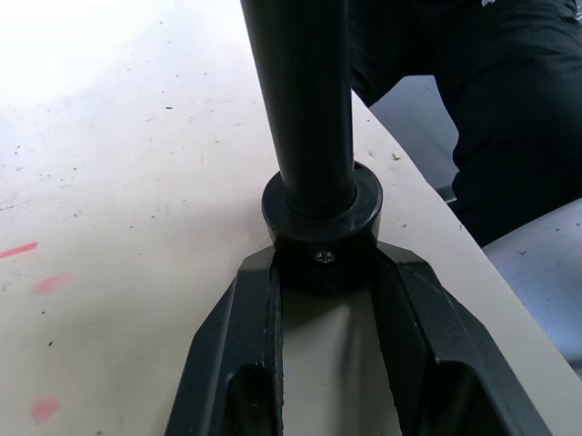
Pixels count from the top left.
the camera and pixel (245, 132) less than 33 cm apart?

yes

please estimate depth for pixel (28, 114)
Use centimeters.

14.7 cm

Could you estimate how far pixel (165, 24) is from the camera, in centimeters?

18.7 cm

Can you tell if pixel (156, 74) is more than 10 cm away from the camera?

yes

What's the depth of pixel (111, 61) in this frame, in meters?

0.168 m

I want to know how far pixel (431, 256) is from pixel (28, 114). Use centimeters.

16.4 cm

